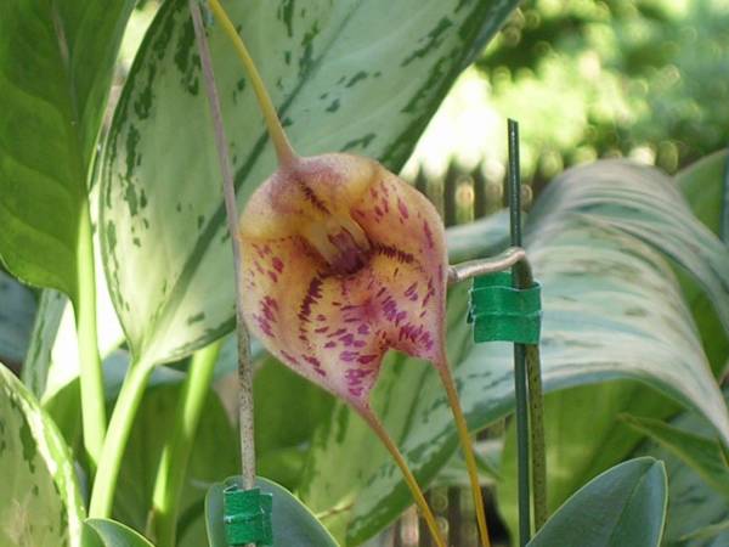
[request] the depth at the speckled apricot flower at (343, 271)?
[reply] 38 cm, roughly.
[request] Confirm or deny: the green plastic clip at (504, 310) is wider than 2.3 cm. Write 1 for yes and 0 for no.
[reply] 0
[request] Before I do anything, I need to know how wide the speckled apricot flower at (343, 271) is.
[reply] Maybe 4 cm.
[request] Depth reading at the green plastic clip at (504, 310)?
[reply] Its depth is about 41 cm.
